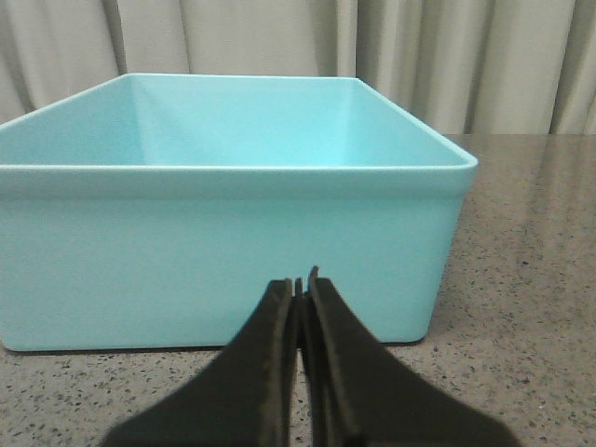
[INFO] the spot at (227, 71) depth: 64.8 cm.
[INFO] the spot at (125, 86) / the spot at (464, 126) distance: 50.6 cm.
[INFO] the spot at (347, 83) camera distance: 47.7 cm.
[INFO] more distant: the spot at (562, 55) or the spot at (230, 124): The spot at (562, 55).
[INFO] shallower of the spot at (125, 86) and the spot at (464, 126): The spot at (125, 86).
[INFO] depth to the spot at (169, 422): 5.7 cm.
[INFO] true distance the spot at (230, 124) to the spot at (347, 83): 13.1 cm.
